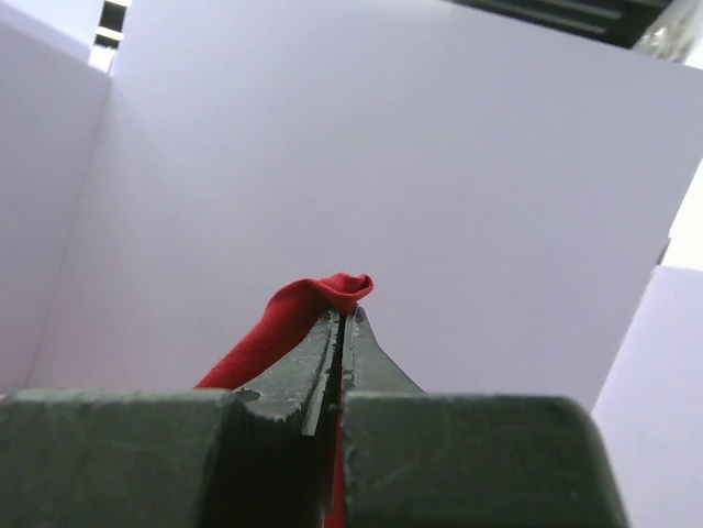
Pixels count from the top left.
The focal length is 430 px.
depth to point (x=156, y=18) (mm)	925
estimated depth of point (x=425, y=72) (mm)	784
point (x=572, y=73) distance to camera (mm)	721
Euclidean point (x=156, y=18)–point (x=425, y=72) (mm)	606
sensor-to-point (x=288, y=470) distance (mm)	55
point (x=288, y=470) to point (x=182, y=143) dist (mm)	989
line length point (x=339, y=122) to point (x=572, y=73) (mm)	416
point (x=182, y=143) depth value (mm)	927
